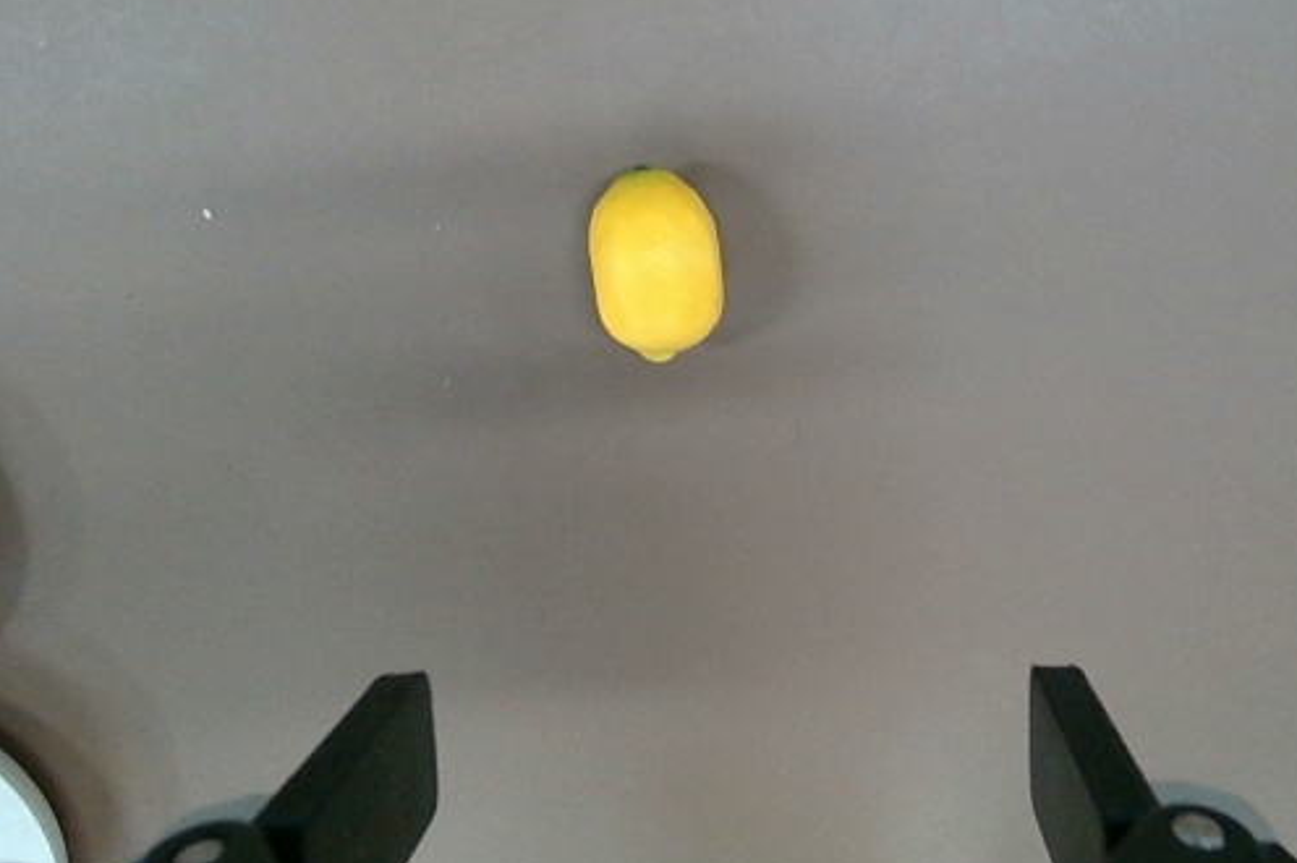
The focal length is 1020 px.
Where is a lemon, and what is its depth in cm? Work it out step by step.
Position in the image: (655, 254)
Opposite edges: (643, 167), (669, 359)
Size in pixels = √((669 − 643)² + (359 − 167)²) = 194 px
Actual size ≈ 9.0 cm
Depth = focal length × actual size / size in pixels = 1020 × 9.0 / 194 = 47.3 cm
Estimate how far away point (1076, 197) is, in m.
0.495
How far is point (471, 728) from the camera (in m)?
0.590
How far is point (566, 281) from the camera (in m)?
0.516
